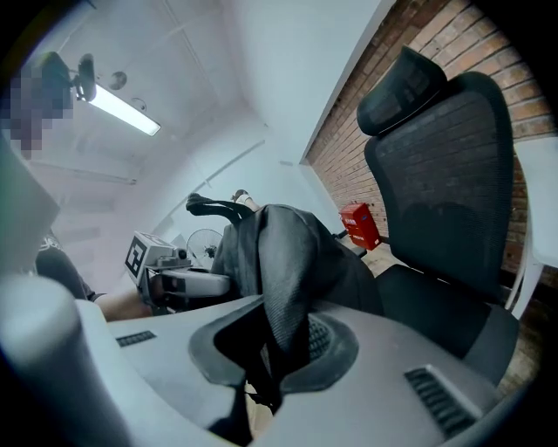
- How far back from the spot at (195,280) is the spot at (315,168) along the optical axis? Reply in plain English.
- By about 1.75 m.
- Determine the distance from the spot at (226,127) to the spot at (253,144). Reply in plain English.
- roughly 0.66 m
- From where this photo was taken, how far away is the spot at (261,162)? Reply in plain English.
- It's 2.09 m away.
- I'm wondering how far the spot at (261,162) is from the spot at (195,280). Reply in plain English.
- 2.27 m
